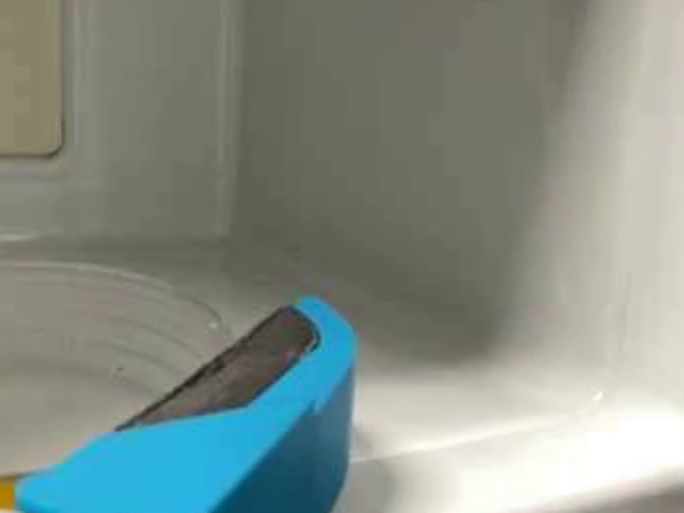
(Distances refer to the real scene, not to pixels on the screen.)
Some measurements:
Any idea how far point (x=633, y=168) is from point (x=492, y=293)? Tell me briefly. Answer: Roughly 56 millimeters.
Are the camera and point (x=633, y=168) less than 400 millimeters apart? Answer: Yep.
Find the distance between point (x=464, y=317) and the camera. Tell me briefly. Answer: 257 millimeters from the camera.
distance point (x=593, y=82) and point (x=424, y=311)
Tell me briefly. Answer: Close to 88 millimeters.
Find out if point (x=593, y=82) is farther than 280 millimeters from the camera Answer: Nope.
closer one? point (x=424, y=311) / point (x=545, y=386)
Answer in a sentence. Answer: It looks like point (x=545, y=386) is nearer.
